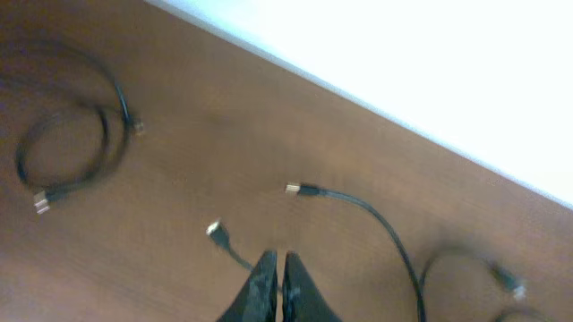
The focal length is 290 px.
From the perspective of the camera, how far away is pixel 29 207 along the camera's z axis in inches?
12.84

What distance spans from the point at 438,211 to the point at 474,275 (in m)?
0.102

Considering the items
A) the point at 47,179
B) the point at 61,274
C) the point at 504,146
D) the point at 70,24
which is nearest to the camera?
the point at 61,274

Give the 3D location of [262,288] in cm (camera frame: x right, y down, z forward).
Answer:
(-0.6, 2.9, 6.7)

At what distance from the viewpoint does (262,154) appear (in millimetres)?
413

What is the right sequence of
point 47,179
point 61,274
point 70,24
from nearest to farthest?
point 61,274
point 47,179
point 70,24

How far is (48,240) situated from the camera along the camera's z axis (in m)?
0.319

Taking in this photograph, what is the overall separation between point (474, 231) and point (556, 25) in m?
0.289

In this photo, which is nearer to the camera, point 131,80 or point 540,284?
point 131,80

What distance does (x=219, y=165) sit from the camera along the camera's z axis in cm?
39.2

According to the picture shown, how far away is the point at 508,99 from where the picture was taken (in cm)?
42.6

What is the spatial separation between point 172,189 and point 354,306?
0.276 meters

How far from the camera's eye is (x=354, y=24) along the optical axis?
41.8 cm

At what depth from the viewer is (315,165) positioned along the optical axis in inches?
16.73

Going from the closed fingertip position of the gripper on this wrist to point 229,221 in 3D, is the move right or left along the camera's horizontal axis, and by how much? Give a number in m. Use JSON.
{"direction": "left", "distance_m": 0.073}

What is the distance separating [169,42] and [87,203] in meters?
0.259

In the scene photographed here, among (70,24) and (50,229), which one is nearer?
(50,229)

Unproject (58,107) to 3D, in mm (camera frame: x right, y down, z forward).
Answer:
(-295, -70, 371)

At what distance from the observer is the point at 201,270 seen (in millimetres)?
343

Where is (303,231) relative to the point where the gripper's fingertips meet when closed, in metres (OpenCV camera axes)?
(0.022, 0.059, 0.292)

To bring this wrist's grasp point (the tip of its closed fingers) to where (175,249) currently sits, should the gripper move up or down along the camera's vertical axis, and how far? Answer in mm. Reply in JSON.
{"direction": "down", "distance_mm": 71}

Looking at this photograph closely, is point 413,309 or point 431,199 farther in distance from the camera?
point 431,199

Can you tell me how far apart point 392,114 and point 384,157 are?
0.291 feet

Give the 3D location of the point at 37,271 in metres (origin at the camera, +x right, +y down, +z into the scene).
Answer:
(-0.267, 0.117, 0.307)

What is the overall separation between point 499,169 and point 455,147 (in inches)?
3.54

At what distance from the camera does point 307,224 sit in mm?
392

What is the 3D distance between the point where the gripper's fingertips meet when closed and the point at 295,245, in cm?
29.3
